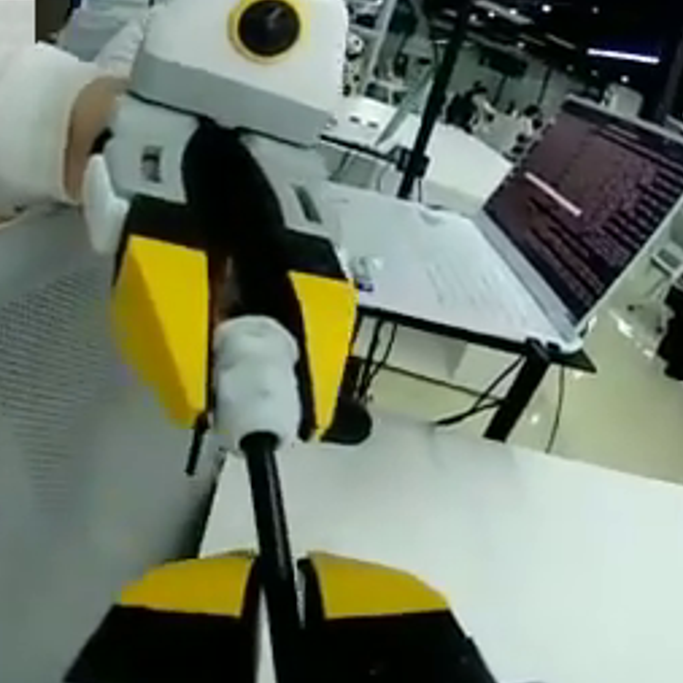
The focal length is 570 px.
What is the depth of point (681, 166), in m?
0.463
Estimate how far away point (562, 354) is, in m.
0.524
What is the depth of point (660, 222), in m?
0.467
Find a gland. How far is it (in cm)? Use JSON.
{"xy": [244, 381], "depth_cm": 12.7}
